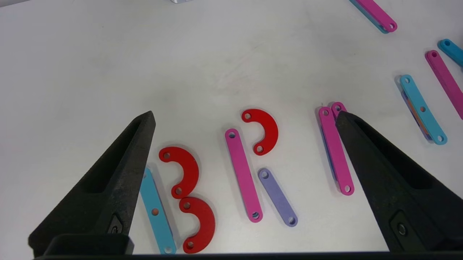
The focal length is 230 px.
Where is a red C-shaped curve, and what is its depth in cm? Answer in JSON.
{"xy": [172, 154], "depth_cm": 32.0}
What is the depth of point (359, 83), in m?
0.367
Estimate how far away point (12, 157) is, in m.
0.310
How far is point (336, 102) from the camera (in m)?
0.358
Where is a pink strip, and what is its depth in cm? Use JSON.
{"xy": [232, 135], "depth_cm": 33.3}
